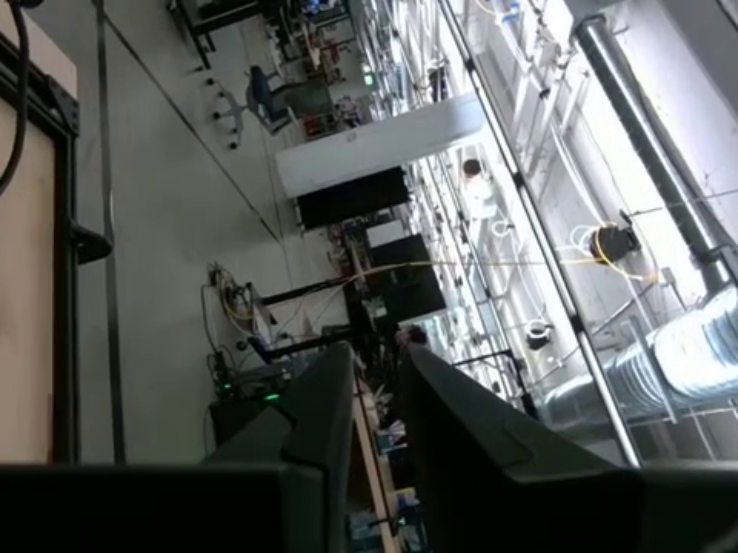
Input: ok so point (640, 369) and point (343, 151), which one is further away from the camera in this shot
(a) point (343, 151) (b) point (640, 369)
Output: a
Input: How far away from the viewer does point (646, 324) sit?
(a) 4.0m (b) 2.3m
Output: a
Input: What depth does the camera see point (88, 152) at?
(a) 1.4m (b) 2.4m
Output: b
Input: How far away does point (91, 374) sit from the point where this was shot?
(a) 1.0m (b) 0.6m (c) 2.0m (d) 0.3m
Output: c
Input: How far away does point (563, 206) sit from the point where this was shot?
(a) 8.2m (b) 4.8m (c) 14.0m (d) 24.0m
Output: b
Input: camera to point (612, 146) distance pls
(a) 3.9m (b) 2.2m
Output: a
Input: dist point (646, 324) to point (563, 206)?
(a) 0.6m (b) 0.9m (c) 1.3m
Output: c
